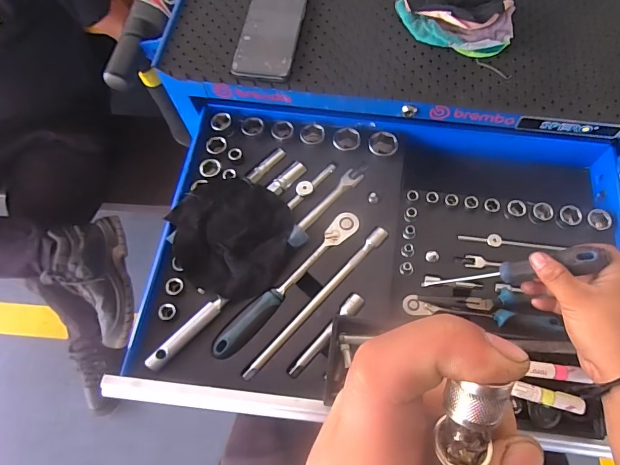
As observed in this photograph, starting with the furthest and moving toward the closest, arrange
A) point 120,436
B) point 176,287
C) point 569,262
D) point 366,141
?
point 120,436 > point 366,141 > point 176,287 > point 569,262

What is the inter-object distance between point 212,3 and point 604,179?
0.604m

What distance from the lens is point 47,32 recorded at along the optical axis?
2.838 feet

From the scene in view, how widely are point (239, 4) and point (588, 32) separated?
0.485 meters

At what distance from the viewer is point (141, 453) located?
4.211 ft

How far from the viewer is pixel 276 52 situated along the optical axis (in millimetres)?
527

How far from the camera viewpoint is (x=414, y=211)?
0.509 m

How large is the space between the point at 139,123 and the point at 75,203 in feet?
1.181

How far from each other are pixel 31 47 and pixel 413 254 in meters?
0.887

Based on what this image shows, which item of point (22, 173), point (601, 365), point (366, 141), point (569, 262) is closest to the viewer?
point (601, 365)

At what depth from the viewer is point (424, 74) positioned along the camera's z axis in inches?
20.05

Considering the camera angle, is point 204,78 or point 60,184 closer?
point 204,78

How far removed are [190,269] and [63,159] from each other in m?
0.711

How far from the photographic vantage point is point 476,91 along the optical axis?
0.495 meters

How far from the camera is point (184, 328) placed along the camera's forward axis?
46.9 centimetres

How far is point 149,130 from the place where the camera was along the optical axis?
4.380ft

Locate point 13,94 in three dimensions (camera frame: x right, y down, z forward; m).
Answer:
(-0.618, -0.287, 0.915)

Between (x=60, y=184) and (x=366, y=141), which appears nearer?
(x=366, y=141)

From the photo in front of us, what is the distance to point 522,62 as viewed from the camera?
507 mm

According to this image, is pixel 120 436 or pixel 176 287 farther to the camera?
pixel 120 436

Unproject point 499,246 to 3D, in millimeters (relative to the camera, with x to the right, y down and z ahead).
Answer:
(247, 19, 490)

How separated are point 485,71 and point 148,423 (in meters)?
1.377

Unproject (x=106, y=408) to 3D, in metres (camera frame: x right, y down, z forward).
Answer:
(-0.635, 0.556, 1.276)
